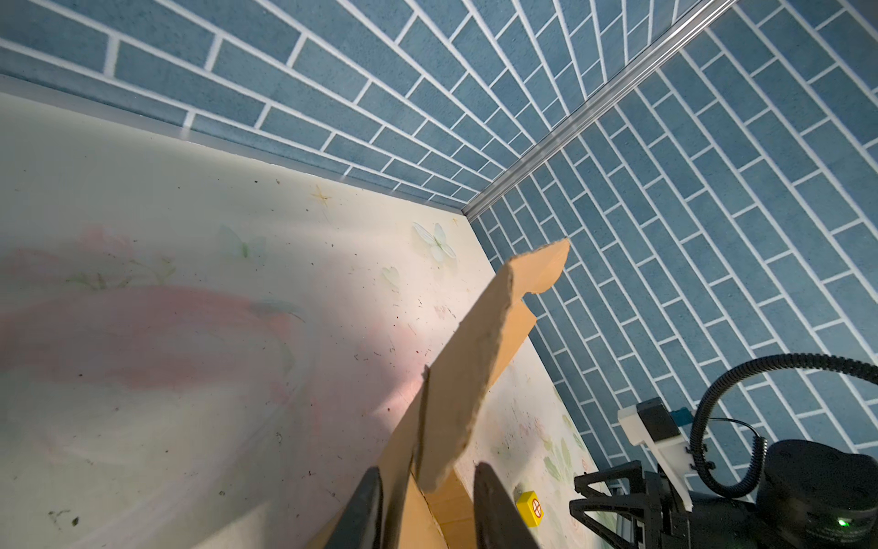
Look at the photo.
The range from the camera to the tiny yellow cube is 407 mm.
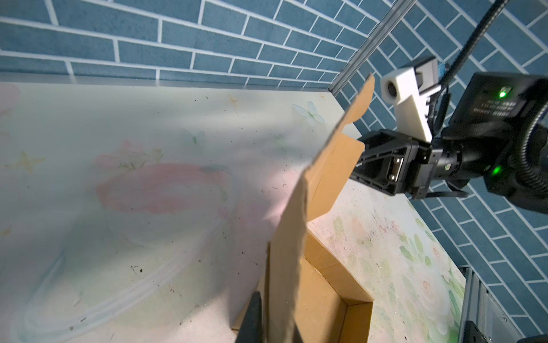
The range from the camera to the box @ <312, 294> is 304 mm.
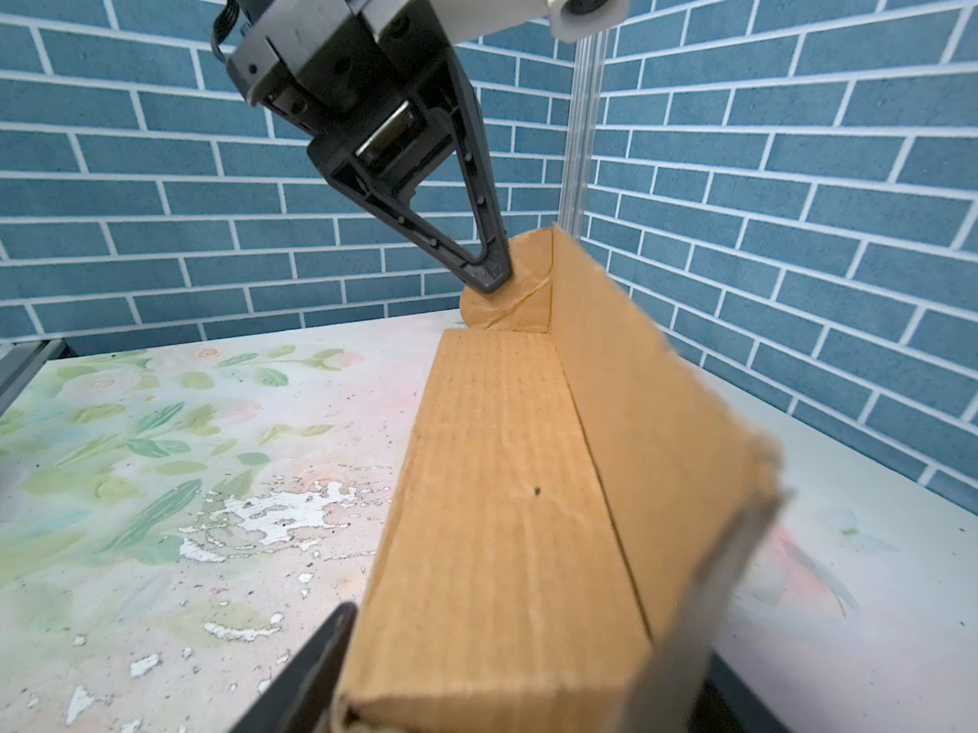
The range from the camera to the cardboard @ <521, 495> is 98 mm.
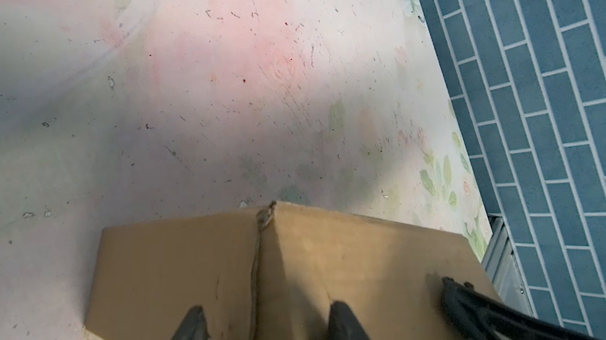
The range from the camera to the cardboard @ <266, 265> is 92 mm.
